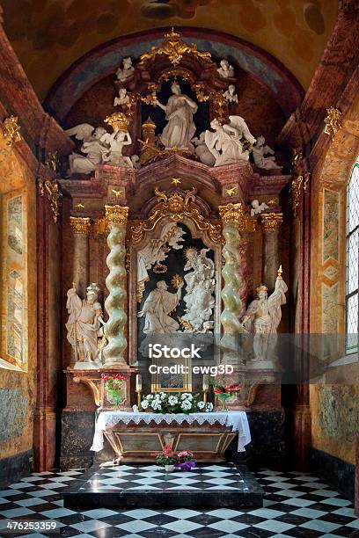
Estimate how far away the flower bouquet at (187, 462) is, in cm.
1061.7
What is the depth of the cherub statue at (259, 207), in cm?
1348.4
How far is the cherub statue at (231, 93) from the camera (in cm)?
1382.8
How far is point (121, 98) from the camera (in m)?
13.859
